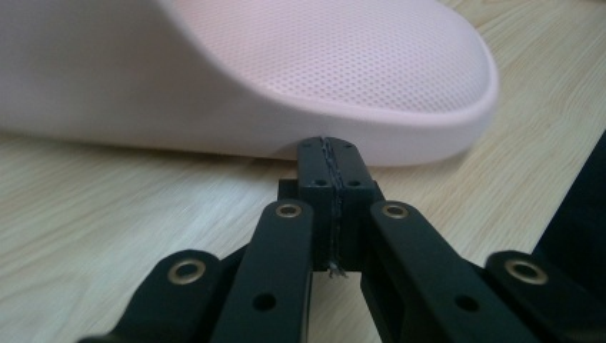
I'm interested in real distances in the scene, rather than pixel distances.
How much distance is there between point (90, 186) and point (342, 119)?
0.290ft

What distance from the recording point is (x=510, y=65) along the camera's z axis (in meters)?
0.18

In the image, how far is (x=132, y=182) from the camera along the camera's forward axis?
4.32 inches

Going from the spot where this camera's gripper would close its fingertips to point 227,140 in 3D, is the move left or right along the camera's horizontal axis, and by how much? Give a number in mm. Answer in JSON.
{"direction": "left", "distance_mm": 33}

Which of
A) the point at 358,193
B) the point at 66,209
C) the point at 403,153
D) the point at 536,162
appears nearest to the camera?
the point at 358,193

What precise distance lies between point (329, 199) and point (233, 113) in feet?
0.17

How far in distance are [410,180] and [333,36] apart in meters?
0.07

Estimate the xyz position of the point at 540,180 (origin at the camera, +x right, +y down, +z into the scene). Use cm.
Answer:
(10.9, 0.4, 14.1)

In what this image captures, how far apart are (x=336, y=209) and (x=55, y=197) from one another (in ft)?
0.30

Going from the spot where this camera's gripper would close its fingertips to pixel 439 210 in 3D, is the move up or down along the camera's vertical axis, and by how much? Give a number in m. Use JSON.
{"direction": "down", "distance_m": 0.020}

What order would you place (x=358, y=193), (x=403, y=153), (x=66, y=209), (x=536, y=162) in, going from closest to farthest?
(x=358, y=193) < (x=66, y=209) < (x=403, y=153) < (x=536, y=162)

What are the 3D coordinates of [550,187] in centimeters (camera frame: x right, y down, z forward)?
(11.3, 0.7, 14.0)

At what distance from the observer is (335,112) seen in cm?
10.0

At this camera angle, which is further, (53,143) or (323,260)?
(53,143)

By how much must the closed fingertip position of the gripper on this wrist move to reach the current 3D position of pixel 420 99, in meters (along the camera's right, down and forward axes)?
(0.042, -0.024, 0.015)

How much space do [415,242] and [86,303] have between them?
91 mm

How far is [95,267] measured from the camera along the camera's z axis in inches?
3.61

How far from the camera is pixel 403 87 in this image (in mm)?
122

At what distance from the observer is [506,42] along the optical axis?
0.19m

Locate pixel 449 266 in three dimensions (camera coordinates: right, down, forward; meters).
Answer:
(0.028, 0.018, 0.058)

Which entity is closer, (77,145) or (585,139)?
(77,145)

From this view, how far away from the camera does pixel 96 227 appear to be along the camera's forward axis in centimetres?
9.9

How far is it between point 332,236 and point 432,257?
2.9cm

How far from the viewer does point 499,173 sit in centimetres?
13.8

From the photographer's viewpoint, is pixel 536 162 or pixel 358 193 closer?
pixel 358 193

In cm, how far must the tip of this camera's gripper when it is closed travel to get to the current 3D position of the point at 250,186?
2.5

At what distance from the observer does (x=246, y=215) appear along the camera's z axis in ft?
0.37
